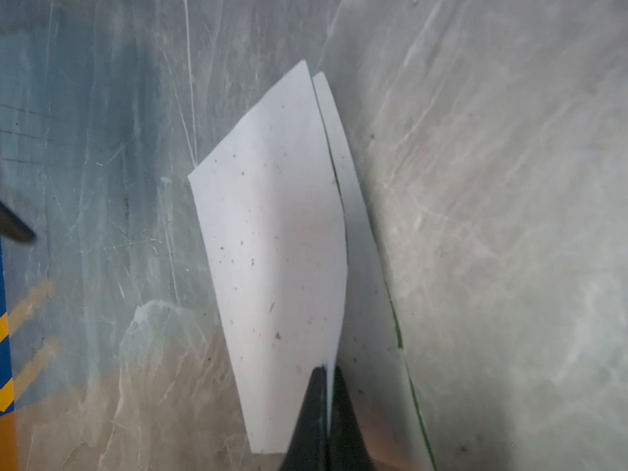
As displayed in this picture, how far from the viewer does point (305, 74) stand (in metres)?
0.099

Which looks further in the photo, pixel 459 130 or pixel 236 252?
pixel 236 252

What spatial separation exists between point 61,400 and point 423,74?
36.6 cm

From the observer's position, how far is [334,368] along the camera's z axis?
97 mm

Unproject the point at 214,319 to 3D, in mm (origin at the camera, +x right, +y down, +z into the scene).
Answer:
(-49, 39, 133)

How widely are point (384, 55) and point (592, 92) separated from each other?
5.5cm

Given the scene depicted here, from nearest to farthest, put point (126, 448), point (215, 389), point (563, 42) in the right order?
point (563, 42), point (215, 389), point (126, 448)

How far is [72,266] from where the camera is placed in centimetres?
22.9

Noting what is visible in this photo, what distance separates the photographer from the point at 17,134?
30.0 cm

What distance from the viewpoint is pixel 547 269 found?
0.208 ft

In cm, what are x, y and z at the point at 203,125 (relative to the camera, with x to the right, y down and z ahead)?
(-5.3, -5.1, 13.2)

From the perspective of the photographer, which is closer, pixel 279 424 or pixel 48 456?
pixel 279 424

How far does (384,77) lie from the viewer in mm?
83

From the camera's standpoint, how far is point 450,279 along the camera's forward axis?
0.076m

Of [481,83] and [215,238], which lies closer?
[481,83]

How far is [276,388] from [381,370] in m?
0.049

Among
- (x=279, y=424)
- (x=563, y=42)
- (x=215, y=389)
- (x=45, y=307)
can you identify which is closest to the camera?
(x=563, y=42)

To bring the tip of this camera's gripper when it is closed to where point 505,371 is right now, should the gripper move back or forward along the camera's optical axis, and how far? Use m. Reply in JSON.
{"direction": "back", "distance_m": 0.027}

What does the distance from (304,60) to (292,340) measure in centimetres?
10.2

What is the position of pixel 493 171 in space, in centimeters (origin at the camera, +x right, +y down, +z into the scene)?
(4.9, -1.6, 6.9)

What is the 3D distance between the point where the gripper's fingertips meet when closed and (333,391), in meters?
0.005

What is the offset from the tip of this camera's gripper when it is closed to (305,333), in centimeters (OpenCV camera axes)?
(-0.9, -1.3, 0.8)

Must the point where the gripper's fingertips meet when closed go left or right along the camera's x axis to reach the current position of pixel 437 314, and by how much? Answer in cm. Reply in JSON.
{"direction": "right", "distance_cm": 3.2}

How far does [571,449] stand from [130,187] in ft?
0.735

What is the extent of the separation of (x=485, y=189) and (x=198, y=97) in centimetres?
13.2

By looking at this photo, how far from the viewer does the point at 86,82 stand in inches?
7.88

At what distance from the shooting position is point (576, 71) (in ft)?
0.193
